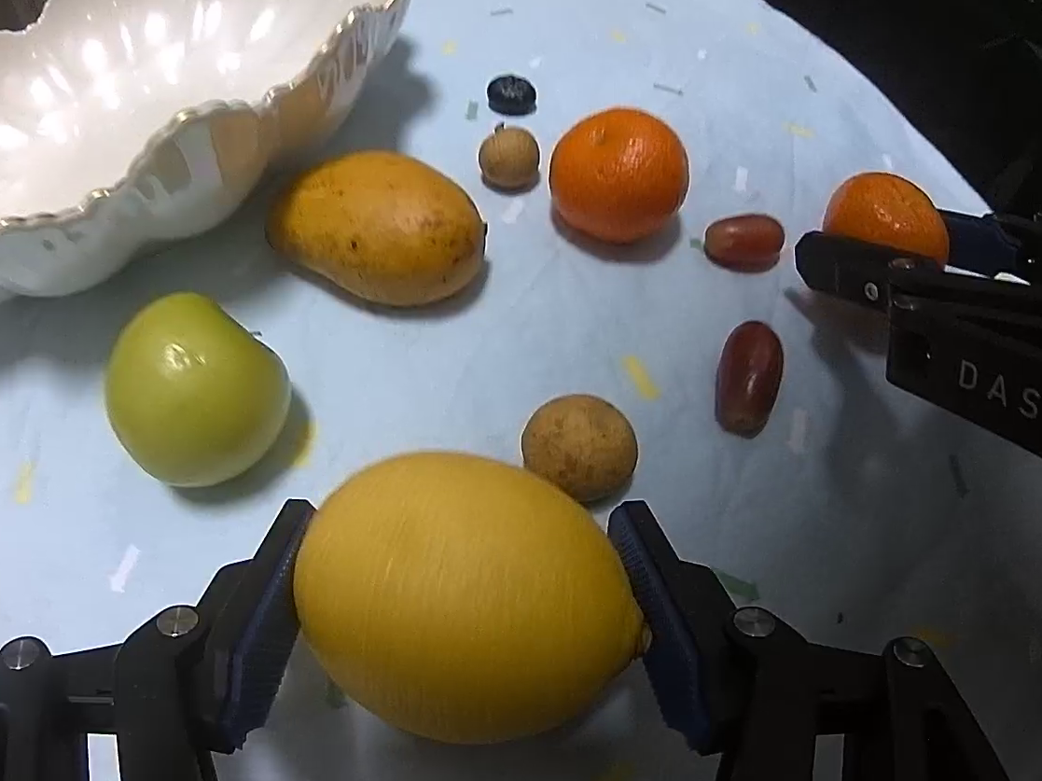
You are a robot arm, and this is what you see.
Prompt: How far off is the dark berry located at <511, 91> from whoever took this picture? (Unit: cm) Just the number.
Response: 22.8

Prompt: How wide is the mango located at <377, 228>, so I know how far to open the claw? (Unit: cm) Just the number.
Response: 4.5

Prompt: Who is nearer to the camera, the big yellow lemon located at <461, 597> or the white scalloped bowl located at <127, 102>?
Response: big yellow lemon

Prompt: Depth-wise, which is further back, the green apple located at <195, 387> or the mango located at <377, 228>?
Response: mango

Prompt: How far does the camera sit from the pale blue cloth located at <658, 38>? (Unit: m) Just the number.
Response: 0.275

